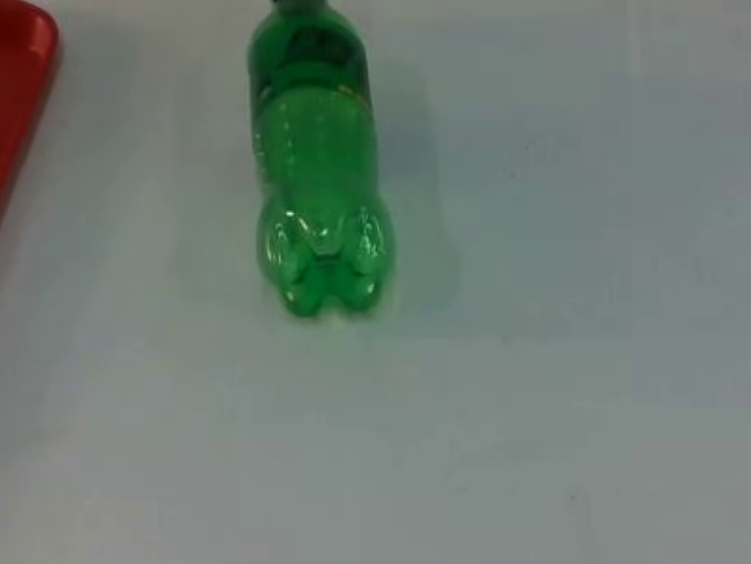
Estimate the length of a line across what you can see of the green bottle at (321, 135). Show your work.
True size ~ 5.6 cm
Edge pixels: (254, 139), (374, 132)
Size in the image = sqrt((374 - 254)**2 + (139 - 132)**2) = 120 px
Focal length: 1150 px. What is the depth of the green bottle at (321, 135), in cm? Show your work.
Distance from the camera = focal length * true size / size in the image = 1150 * 5.6 / 120 = 53.7 cm
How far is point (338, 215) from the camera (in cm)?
50.1
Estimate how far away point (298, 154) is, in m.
0.522
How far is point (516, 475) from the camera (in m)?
0.465
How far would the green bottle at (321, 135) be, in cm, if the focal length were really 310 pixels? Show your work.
Distance from the camera = focal length * true size / size in the image = 310 * 5.6 / 120 = 14.5 cm
